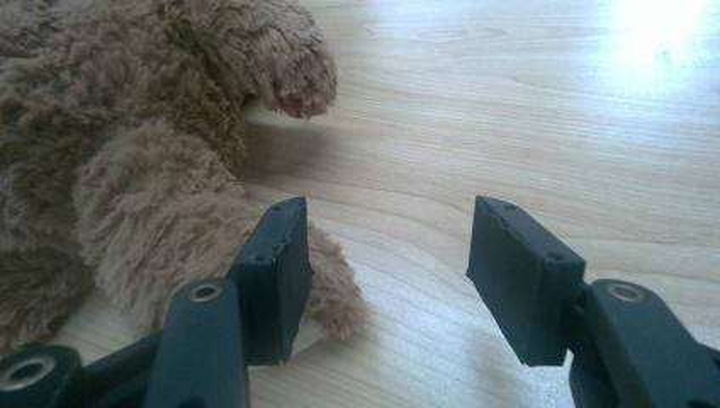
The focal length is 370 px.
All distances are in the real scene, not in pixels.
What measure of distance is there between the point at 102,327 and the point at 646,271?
23.9cm

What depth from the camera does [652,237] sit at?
0.138 meters

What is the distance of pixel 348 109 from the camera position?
23.9 cm

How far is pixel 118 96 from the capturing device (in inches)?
6.45

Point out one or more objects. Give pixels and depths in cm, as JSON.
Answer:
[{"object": "wooden desk", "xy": [528, 128], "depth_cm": 18.8}]

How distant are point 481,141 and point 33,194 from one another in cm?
20.6

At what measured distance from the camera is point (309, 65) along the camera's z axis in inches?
7.19

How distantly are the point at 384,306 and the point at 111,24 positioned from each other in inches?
6.83

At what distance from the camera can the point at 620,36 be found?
213mm

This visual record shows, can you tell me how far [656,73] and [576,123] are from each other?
0.053 metres

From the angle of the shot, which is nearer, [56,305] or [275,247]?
[275,247]

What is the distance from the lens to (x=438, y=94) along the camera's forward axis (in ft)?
0.737

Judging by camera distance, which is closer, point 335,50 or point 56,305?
point 56,305

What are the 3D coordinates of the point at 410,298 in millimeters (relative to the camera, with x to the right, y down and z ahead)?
(20, 38, 149)

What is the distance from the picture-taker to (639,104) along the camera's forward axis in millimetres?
179

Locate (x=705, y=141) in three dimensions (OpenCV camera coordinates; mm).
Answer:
(148, -26, 157)

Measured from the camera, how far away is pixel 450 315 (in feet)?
0.461

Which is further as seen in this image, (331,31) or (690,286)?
(331,31)
